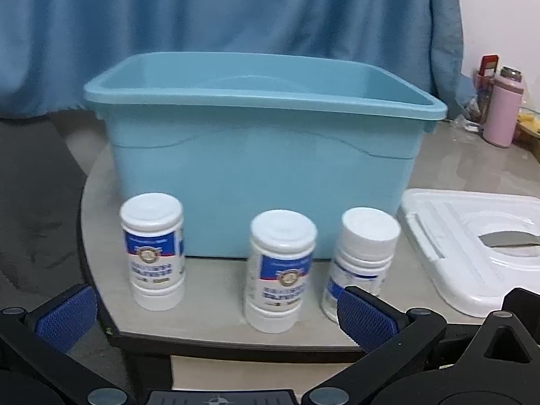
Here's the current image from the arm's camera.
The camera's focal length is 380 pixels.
Prompt: In standard pixel coordinates, does the white bottle at (284, 237) have a larger x-coordinate than the tall pink metal flask?
Response: no

Prompt: To drag the white bottle at (284, 237) away from the white bin lid, should I pull it leftward in the picture?
Response: yes

Prompt: Would `dist(the white bottle at (284, 237)) < dist(the tall pink metal flask)` evaluate to true, with dist measured from the camera?
Response: yes

Prompt: Does hugging the left side of the frame give more or less clearance from the tall pink metal flask than hugging the right side?
Response: more

